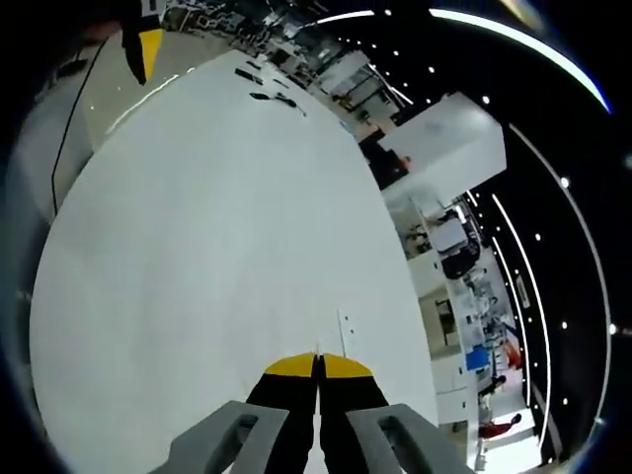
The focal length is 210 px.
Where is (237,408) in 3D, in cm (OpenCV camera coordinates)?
(-2.7, 5.2, 5.1)

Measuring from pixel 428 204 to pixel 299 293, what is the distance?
2.503 meters

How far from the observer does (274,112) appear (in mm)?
688

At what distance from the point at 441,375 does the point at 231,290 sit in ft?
7.608

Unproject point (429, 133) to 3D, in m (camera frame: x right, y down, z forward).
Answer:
(1.602, -1.700, 2.313)

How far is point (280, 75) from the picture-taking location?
1.091 m

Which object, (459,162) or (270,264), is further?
(459,162)

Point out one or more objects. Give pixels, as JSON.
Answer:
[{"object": "clear zip bag", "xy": [343, 333]}]

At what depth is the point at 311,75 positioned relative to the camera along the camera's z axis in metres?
4.029

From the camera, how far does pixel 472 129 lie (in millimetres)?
1854

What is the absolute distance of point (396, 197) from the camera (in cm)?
257.9

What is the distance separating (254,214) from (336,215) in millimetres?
309

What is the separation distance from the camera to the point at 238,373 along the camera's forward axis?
9.64 inches

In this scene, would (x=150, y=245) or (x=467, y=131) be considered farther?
(x=467, y=131)

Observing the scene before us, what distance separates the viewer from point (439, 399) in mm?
1507

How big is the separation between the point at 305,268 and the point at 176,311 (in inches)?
10.99

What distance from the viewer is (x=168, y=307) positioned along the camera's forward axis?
0.708 ft

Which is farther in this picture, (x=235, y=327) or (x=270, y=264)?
(x=270, y=264)
